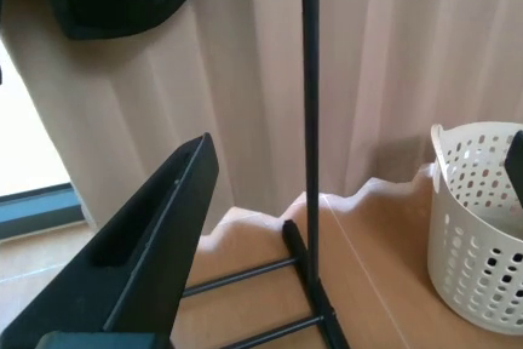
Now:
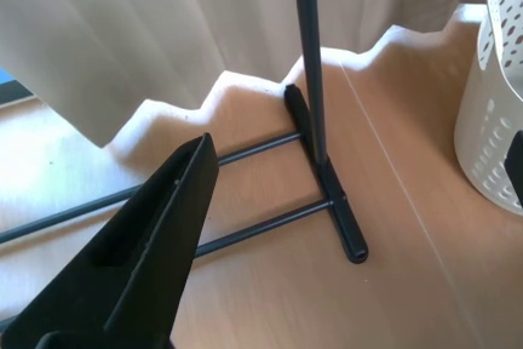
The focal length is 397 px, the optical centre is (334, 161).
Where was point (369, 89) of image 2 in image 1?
[354, 226]
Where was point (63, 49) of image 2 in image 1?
[117, 178]
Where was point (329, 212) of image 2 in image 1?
[319, 328]
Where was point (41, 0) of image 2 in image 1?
[114, 141]
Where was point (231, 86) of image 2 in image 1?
[237, 221]
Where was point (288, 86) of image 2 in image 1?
[286, 221]
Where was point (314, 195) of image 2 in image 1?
[305, 313]
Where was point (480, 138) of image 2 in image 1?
[444, 252]
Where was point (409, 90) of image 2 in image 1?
[387, 227]
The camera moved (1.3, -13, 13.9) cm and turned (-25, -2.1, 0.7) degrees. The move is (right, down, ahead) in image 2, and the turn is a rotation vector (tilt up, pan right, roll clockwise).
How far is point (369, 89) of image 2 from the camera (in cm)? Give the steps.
Same point in image 1: (354, 226)
Lens distortion: small
With the camera's turn undone = (354, 226) rotated by (25, 2.1, -0.7) degrees = (369, 49)
Parallax in y = 49 - 89 = -40 px
Pixels from centre = 49 - 161 = -112 px
Depth = (focal length * move down - pixels from centre * move ahead) / parallax = (397 * (-13) - (-112) * 13.9) / (-40) = (-5161 - (-1556.8)) / (-40) = -3604.2 / (-40) = 90.1 cm
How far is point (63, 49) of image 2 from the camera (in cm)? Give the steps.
Same point in image 1: (117, 178)
Lens distortion: small
With the camera's turn undone = (117, 178) rotated by (25, 2.1, -0.7) degrees = (119, 1)
Parallax in x = 119 - 63 = 56 px
Pixels from centre = 119 - 334 = -215 px
Depth = (focal length * move right - pixels from centre * move ahead) / parallax = (397 * 1.3 - (-215) * 13.9) / 56 = (516.1 - (-2988.5)) / 56 = 3504.6 / 56 = 62.6 cm
